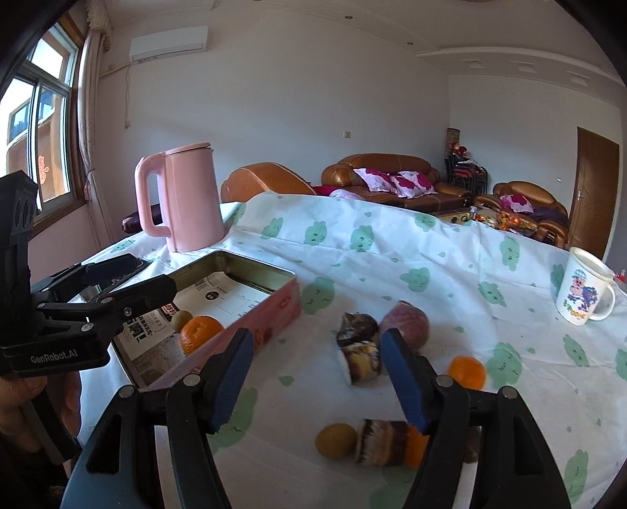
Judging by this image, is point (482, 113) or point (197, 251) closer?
point (197, 251)

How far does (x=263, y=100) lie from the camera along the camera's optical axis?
6.683 ft

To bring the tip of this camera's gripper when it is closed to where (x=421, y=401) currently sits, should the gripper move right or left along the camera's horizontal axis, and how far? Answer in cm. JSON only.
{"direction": "right", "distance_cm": 3.4}

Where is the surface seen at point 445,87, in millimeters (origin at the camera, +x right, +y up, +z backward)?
(2494, 3525, -3133)

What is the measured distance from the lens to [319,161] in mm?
2667

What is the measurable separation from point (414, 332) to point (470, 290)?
0.552 ft

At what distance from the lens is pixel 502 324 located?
0.753 ft

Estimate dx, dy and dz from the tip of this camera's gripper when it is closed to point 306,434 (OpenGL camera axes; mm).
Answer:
(-8, -85, -19)

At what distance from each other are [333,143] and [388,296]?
2841 mm

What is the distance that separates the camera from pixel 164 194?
0.39 m

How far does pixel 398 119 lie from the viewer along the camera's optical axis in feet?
9.72

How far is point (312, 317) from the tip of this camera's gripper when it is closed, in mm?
142

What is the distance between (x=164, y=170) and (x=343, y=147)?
9.173 ft

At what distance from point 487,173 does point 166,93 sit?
4787 millimetres

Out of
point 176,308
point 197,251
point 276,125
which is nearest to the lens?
point 176,308

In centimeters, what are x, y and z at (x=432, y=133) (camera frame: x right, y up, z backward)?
(204.1, 240.1, -339.1)

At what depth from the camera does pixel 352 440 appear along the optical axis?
12.5cm

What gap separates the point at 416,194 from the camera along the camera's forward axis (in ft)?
8.49

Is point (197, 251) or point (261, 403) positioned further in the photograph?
point (197, 251)

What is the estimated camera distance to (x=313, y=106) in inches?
91.62

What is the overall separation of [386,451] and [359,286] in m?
0.23

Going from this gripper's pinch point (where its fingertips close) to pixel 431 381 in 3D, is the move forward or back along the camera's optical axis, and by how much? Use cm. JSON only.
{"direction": "back", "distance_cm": 5.7}

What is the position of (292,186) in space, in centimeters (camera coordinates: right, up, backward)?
(-13.8, 49.0, -134.8)

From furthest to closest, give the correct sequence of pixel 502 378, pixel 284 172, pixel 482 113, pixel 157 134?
pixel 482 113 → pixel 157 134 → pixel 284 172 → pixel 502 378

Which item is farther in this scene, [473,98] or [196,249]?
[473,98]

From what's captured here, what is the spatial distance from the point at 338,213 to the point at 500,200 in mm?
3367

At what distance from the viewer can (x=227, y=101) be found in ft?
6.08
